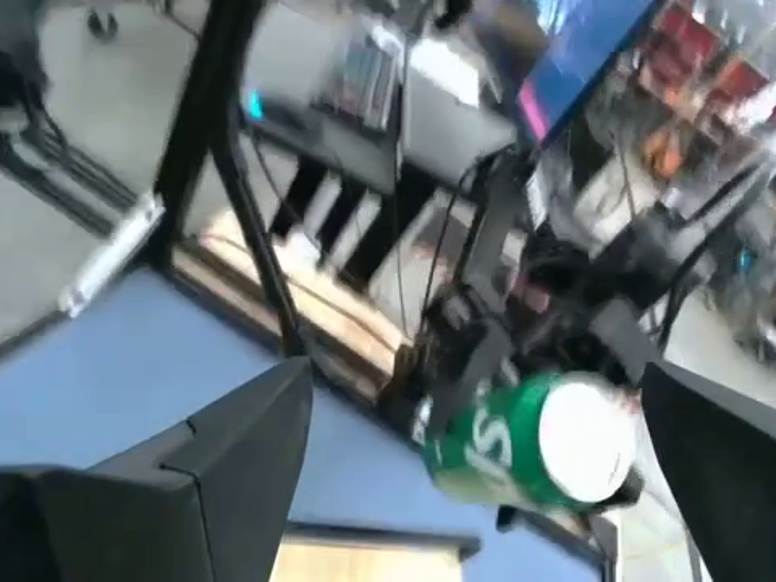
Which vertical adjustment, up or down in the camera picture, aims the jaws straight at the green can?

down

How far must the arm move sideways so the gripper is aligned with the green can? (in mm)

35mm right

tcp to the green can along the approach axis, how far
(in mm)

115mm

